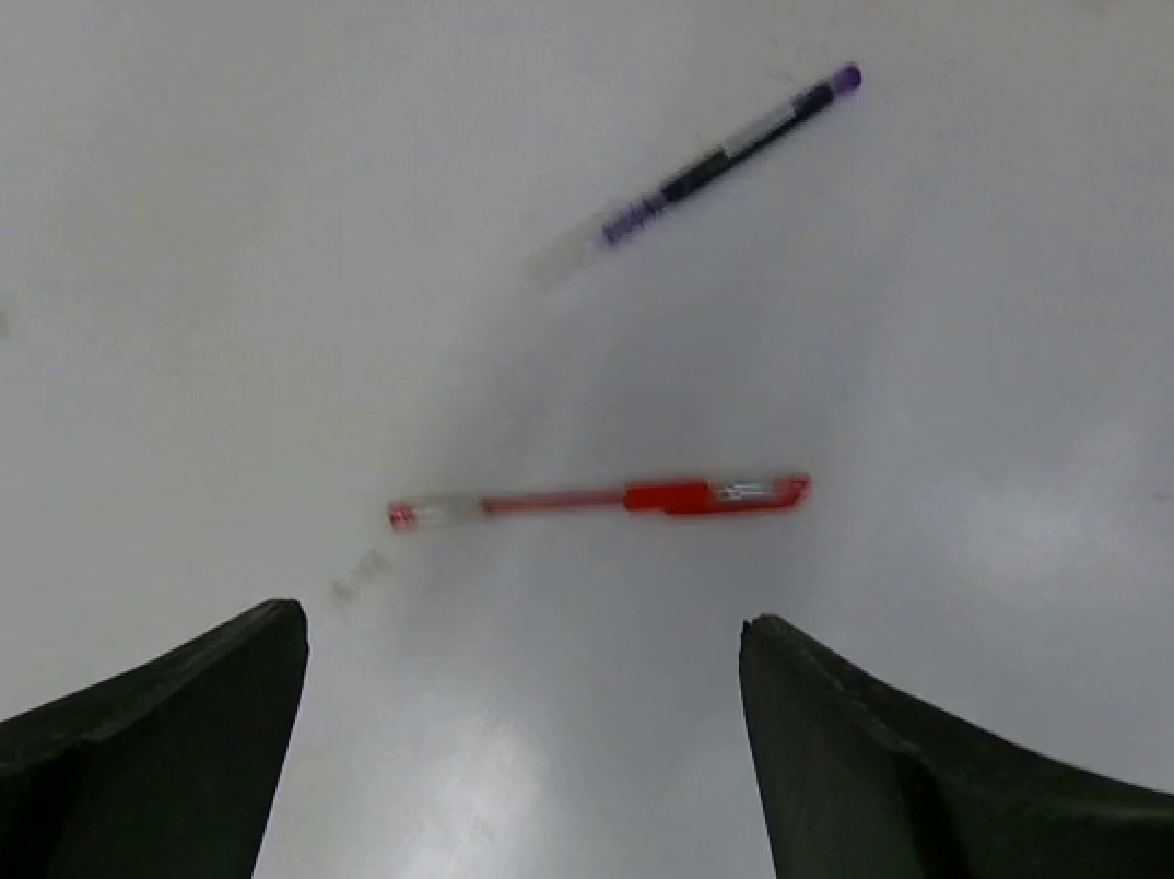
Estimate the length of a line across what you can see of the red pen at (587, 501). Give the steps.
Physical span ≈ 15.0 cm
Opposite edges: (389, 511), (808, 490)
Span in pixels = √((808 - 389)² + (511 - 490)²) = 420 px
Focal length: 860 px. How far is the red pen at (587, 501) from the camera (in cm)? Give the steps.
Distance from the camera = focal length × physical span / span in pixels = 860 × 15.0 / 420 = 30.7 cm
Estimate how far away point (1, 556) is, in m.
0.312
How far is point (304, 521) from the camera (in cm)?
31.1
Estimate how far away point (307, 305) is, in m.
0.315
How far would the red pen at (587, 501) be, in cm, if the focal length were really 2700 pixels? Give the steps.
Distance from the camera = focal length × physical span / span in pixels = 2700 × 15.0 / 420 = 96.4 cm
